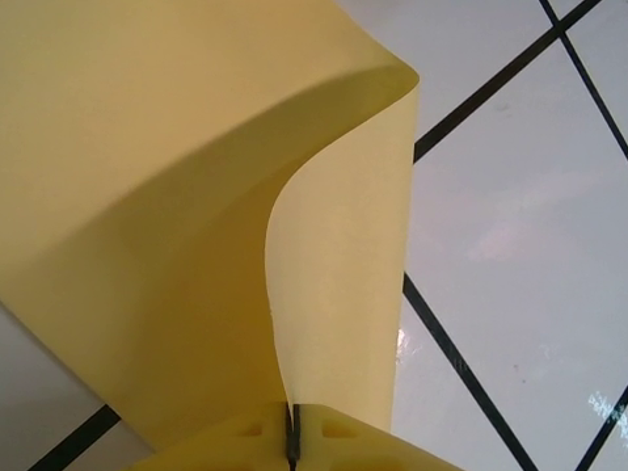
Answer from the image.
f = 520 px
Before approaching the paper sheet located at (97, 120), the arm must first move 0.037 m left and 0.049 m up.
The gripper's remaining advance to be level with the paper sheet located at (97, 120) is 0.029 m.
